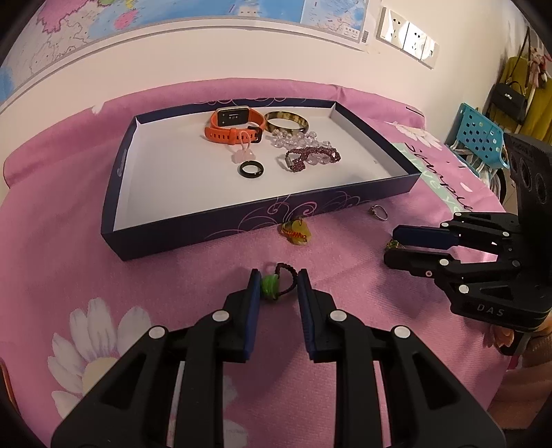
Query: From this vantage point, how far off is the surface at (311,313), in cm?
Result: 8.1
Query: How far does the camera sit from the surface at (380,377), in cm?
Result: 9.3
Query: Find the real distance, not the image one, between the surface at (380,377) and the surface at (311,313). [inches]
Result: 3.0
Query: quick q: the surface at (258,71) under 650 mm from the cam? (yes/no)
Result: yes
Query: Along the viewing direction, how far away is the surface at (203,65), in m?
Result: 0.247
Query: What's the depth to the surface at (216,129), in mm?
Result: 202
